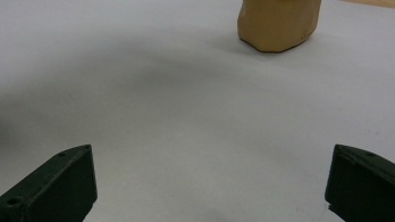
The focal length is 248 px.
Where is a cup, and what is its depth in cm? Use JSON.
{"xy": [278, 22], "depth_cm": 23.4}
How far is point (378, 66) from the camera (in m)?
0.235
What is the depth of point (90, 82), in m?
0.251
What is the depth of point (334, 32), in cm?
28.3
